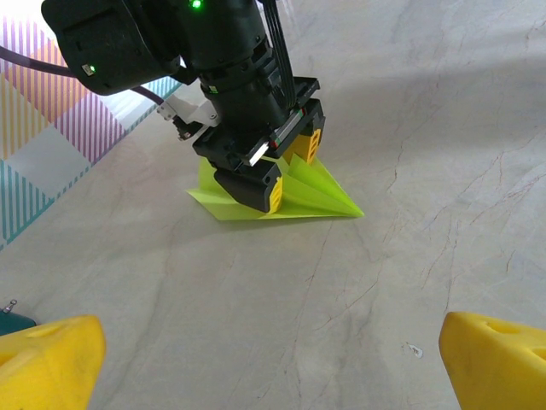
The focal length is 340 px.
<question>What's the z-distance of the point at column 290, row 393 from the camera?</question>
<answer>22.5 cm</answer>
<question>Estimate how far from the lens the point at column 73, row 68 is.</question>
<answer>21.9 cm</answer>
<question>Give me the depth of the point at column 133, row 360.</question>
<answer>28.5 cm</answer>
<question>How far from the camera would you say the point at column 134, row 329 is?</question>
<answer>30.6 cm</answer>
<question>closer to camera: the point at column 231, row 158 or the point at column 88, row 143?</question>
<answer>the point at column 231, row 158</answer>
<question>How far back from the lens is the point at column 530, row 72?</question>
<answer>33.7 cm</answer>
